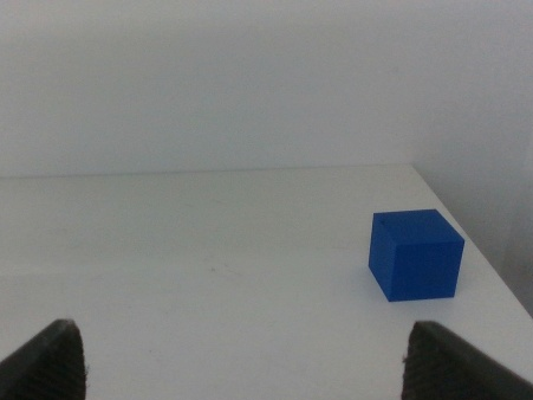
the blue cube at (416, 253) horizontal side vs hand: right
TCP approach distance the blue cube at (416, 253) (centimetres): 24.7
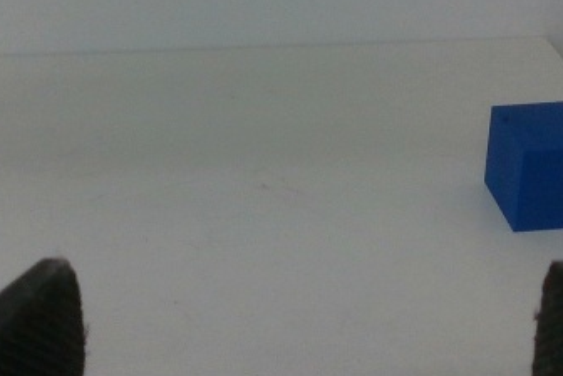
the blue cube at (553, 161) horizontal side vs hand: right
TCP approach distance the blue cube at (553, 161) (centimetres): 24.9
